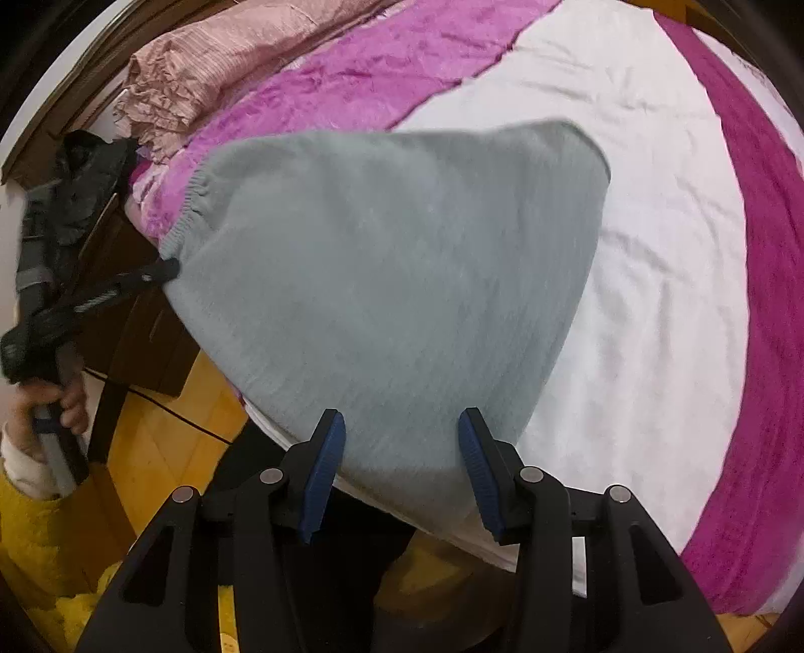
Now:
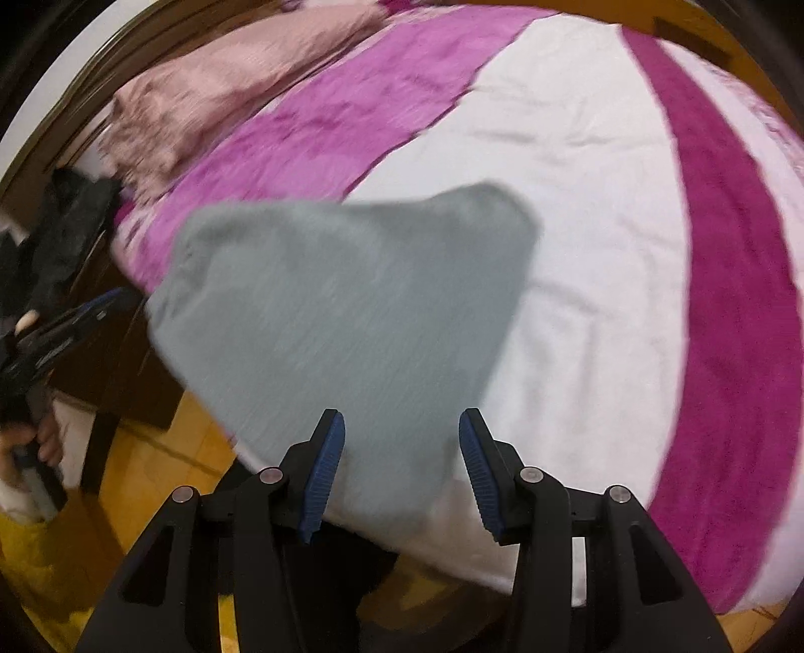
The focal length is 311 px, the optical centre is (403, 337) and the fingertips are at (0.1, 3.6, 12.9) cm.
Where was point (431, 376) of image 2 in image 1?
[495, 323]
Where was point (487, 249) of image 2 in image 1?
[560, 185]
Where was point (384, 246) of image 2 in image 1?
[441, 176]
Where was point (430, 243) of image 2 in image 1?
[493, 176]
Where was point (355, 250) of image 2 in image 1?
[405, 180]
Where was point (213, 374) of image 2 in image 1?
[226, 320]
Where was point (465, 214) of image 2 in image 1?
[532, 147]
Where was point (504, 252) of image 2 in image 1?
[579, 189]
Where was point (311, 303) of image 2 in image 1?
[350, 236]
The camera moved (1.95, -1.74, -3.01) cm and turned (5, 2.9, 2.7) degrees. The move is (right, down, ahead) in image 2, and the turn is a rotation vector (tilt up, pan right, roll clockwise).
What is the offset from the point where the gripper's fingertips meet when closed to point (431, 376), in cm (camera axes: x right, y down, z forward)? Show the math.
Same point in image 1: (495, 323)
Lens distortion: small
Without the rotation = (495, 323) rotated by (-5, -2.9, -2.7) degrees = (478, 346)
Disparity in x = 478 - 431 = 47 px
Pixels from centre = 478 - 403 = 75 px
Depth = (focal length * move right - pixels from centre * move ahead) / disparity = (311 * 1.95 - 75 * (-3.01)) / 47 = (606.45 - (-225.75)) / 47 = 832.2 / 47 = 17.7 cm
Right of the camera = (x - centre x) * depth / focal length = (431 - 403) * 17.7 / 311 = 1.6 cm
Down from the camera = (y - centre y) * depth / focal length = (376 - 337) * 17.7 / 311 = 2.2 cm
Offset = (right, down, depth) - fingertips = (1.6, 2.2, 17.7) - (0.1, 3.6, 12.9) = (1.5, -1.4, 4.8) cm
If I closed now, would that point be between the fingertips? no
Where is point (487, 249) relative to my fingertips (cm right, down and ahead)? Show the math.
Same point in image 1: (560, 185)
Lens distortion: too large to triangulate
Depth by eye ~ 18.1 cm
Right of the camera ~ 5.2 cm
Down from the camera ~ -5.4 cm
Offset = (right, down, depth) - fingertips = (5.2, -5.4, 18.1) - (0.1, 3.6, 12.9) = (5.1, -9.0, 5.2) cm
If I closed now, would that point be between the fingertips? no
